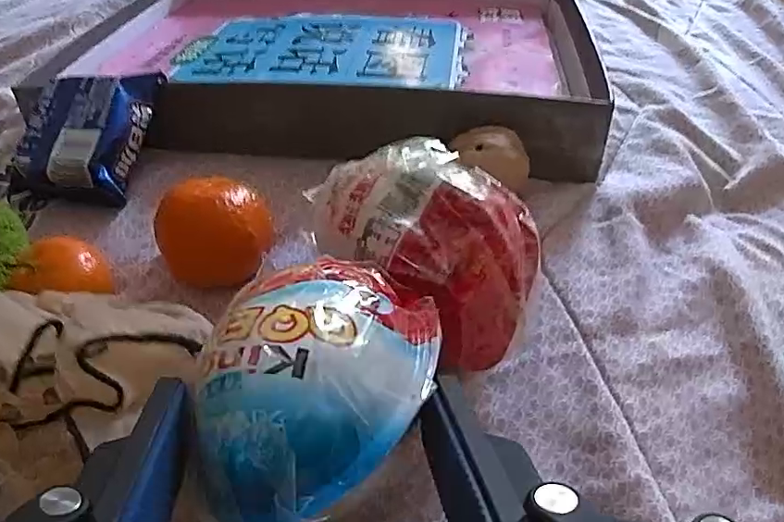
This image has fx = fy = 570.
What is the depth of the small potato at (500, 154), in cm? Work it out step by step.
Physical size ≈ 2.9 cm
Edges: (464, 132), (529, 172)
Size in pixels = √((529 − 464)² + (172 − 132)²) = 76 px
Depth = focal length × physical size / size in pixels = 570 × 2.9 / 76 = 21.8 cm
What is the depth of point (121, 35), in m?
0.37
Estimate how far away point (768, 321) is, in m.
0.15
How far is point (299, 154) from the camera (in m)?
0.25
